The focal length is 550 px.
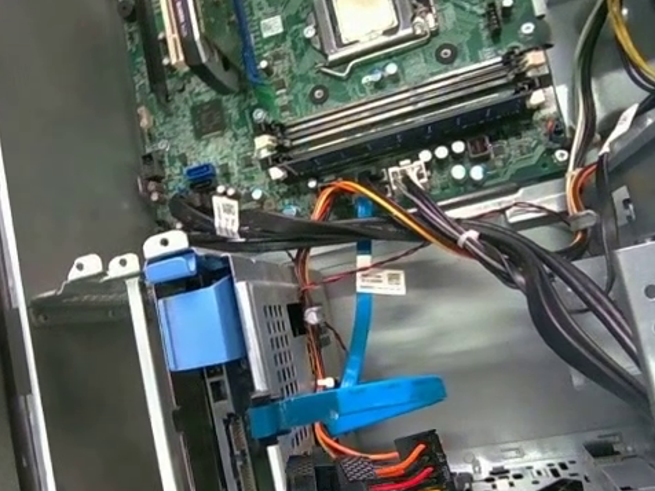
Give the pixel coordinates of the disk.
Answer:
(196,326)

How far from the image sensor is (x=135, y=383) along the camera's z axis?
286 mm

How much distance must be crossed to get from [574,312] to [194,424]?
0.484 ft

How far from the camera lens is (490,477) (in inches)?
11.43

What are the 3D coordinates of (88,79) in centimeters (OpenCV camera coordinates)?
(-13.5, -9.4, 30.3)

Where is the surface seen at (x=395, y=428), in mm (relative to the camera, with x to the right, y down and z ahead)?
(41, 110, 326)

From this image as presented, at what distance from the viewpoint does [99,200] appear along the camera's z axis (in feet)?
0.939

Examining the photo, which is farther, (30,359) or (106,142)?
(106,142)

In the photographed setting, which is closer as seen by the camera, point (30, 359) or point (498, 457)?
point (30, 359)

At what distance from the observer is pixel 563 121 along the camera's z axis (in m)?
0.301

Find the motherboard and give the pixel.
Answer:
(405, 114)

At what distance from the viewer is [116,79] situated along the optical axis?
34.2 centimetres

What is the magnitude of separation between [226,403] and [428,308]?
171mm

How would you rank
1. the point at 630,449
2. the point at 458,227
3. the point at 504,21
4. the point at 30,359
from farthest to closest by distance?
the point at 504,21 → the point at 630,449 → the point at 458,227 → the point at 30,359

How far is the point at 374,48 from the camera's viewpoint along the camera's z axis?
0.325 metres

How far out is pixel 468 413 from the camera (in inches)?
12.54

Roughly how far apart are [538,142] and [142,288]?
22.3 cm

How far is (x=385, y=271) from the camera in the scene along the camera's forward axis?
10.95 inches

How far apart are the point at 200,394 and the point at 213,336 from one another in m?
0.023
